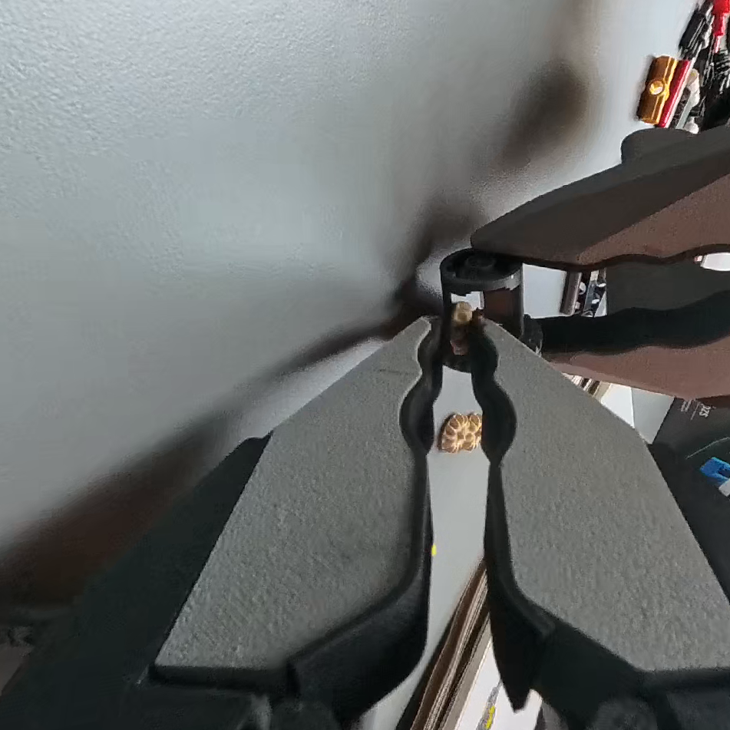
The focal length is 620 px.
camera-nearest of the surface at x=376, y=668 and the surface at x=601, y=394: surface at x=376, y=668
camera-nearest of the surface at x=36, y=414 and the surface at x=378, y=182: surface at x=36, y=414
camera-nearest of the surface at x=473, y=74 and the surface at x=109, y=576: surface at x=109, y=576
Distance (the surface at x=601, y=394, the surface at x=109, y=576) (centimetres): 26.4
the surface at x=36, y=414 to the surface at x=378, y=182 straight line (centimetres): 7.6
